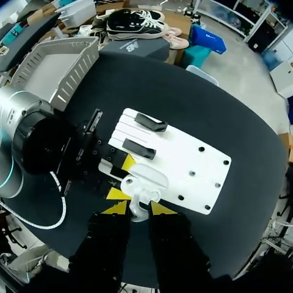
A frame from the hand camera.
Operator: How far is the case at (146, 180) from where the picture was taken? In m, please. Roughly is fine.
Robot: It's roughly 0.14 metres from the lens.
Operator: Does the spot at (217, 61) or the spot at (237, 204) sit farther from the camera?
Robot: the spot at (217, 61)
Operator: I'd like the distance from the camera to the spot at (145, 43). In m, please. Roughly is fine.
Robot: It's roughly 0.47 metres from the lens.
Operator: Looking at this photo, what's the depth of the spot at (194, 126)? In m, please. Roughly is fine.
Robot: It's about 0.30 metres away.
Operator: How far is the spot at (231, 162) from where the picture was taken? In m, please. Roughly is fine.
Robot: The camera is 0.29 metres from the spot at (231, 162).
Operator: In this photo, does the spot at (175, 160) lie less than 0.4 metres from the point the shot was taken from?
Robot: yes
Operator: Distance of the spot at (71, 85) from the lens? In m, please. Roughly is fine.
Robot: The depth is 0.28 metres.
